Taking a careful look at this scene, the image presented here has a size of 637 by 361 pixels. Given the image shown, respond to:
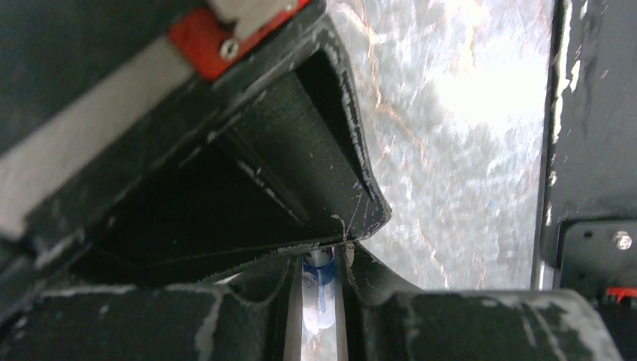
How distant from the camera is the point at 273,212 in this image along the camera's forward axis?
0.08 m

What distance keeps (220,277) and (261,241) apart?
0.01 meters

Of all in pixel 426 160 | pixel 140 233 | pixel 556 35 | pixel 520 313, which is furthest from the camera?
pixel 426 160

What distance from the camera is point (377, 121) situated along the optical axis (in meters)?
0.25

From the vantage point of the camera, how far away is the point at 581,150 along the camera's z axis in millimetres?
225

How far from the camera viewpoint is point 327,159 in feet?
0.27

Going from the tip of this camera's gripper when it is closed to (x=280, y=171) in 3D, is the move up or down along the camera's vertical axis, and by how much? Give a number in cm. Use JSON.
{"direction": "up", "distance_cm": 2.1}

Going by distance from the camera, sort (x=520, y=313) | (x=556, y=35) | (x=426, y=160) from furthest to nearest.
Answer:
1. (x=426, y=160)
2. (x=556, y=35)
3. (x=520, y=313)

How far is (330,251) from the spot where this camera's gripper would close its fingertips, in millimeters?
38

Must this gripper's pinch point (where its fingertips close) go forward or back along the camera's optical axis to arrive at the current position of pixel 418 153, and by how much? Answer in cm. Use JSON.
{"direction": "forward", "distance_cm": 10.3}

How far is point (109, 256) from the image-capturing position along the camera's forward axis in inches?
2.48

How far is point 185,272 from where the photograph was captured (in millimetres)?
74

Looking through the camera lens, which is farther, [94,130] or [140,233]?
[140,233]

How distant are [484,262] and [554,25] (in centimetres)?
18.7

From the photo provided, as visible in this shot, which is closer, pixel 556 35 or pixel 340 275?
pixel 340 275

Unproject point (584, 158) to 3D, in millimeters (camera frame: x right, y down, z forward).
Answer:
(184, -16, 227)

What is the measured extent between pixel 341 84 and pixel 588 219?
0.28m

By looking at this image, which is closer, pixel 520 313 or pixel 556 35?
pixel 520 313

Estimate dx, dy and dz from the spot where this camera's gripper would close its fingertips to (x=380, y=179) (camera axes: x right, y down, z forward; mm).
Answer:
(49, -20, 119)

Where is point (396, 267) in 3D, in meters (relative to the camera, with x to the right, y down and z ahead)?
(0.068, 0.080, 0.304)

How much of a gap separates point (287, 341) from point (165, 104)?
5.0cm

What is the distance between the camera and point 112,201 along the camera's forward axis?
4.2 cm

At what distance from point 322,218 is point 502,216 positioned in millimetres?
220

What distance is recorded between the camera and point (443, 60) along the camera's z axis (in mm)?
220

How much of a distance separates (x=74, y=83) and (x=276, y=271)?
6.3 centimetres

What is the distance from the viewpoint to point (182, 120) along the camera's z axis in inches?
1.65

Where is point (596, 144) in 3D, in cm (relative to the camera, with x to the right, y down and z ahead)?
(18.8, -2.6, 22.1)
